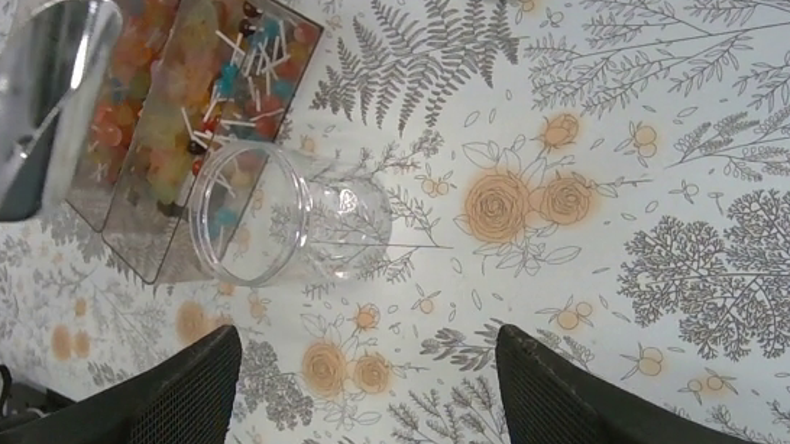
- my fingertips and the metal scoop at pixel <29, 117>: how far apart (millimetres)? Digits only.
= 193
